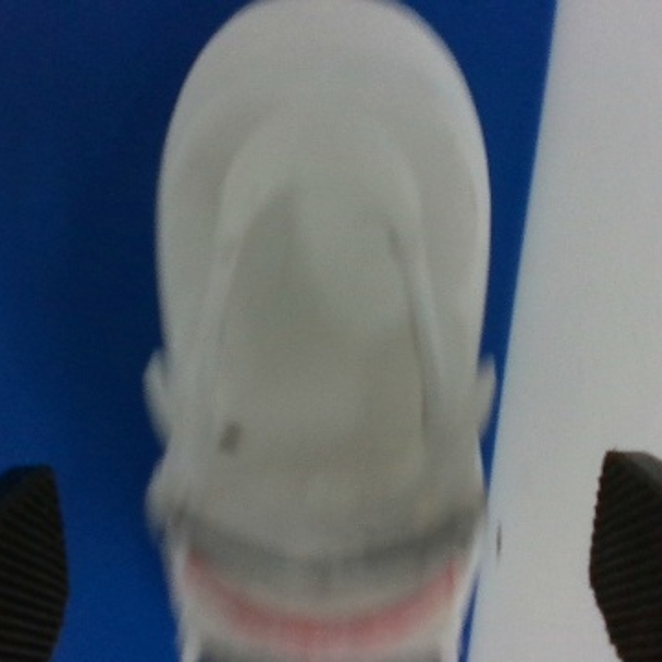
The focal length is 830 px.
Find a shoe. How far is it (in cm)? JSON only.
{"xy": [319, 379], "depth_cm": 13.6}
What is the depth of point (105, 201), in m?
0.133
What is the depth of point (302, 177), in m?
0.127
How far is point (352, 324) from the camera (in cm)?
13.4
